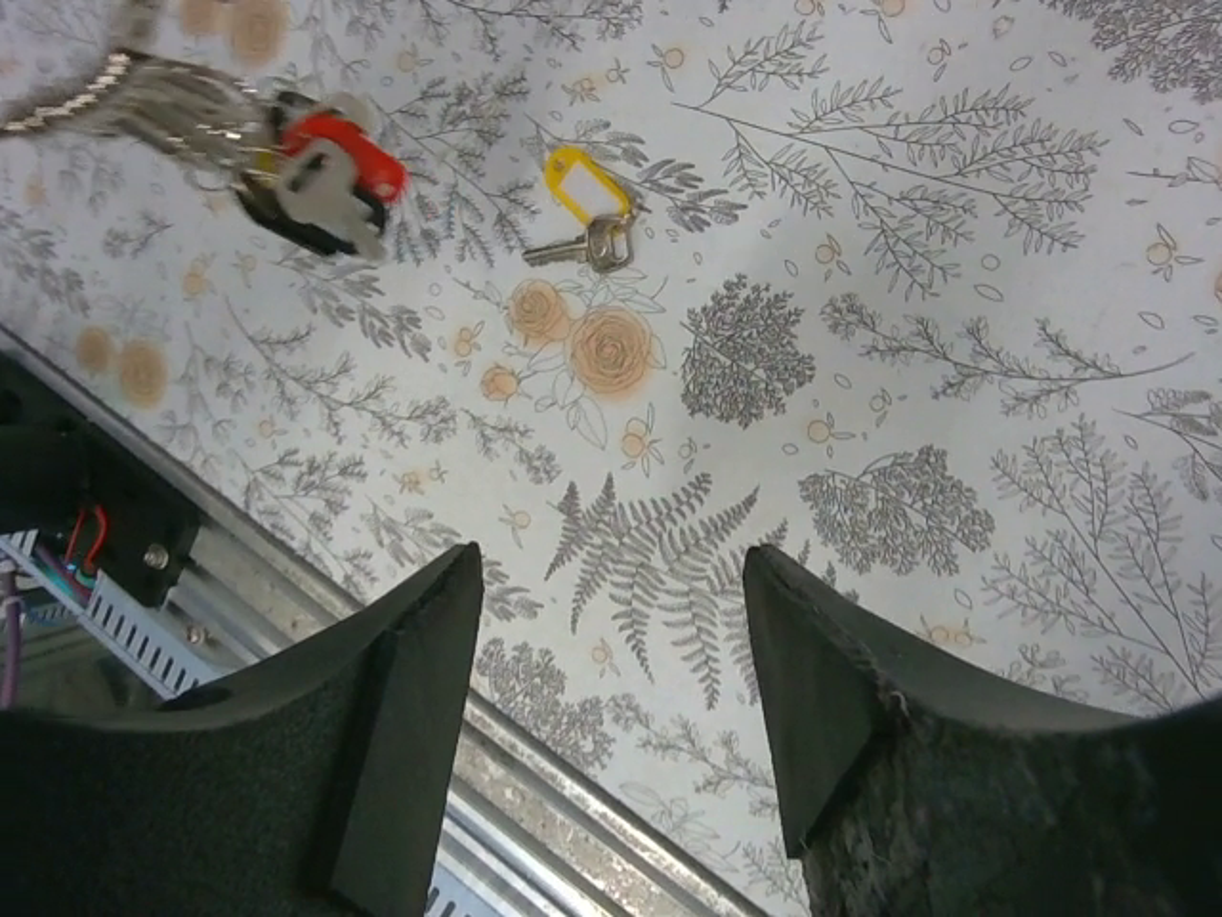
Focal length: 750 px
The breadth of the yellow tag at column 587, row 191 is about 22 mm.
Measured along its longest side, the yellow tag at column 587, row 191 is about 38 mm.
The distance between the lens and the yellow tag at column 587, row 191 is 332 mm.
